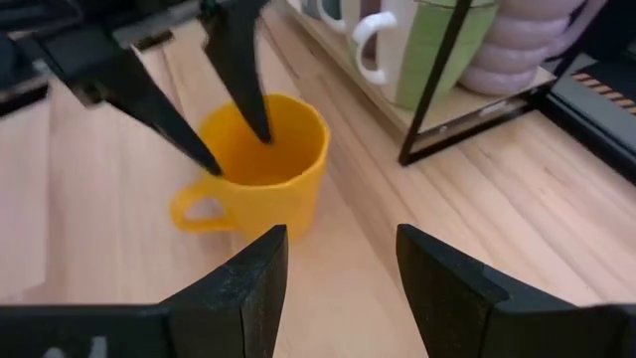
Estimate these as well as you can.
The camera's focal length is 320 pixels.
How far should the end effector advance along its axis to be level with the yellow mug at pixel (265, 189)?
8.1 cm

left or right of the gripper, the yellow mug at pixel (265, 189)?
left

